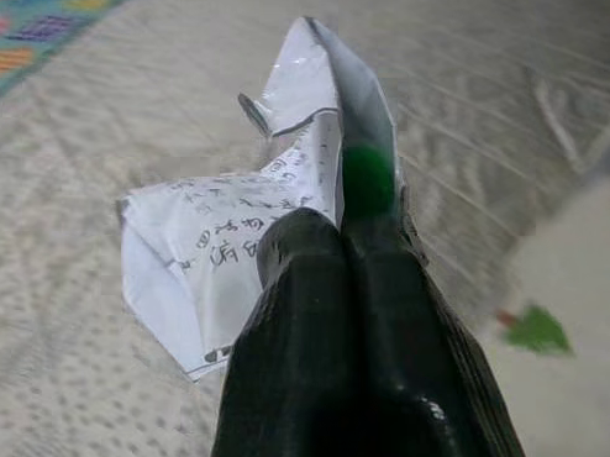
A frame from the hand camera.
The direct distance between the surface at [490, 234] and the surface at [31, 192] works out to 22.5 inches.
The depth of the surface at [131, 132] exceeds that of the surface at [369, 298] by 26.4 inches.
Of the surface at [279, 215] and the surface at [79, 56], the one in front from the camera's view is the surface at [279, 215].
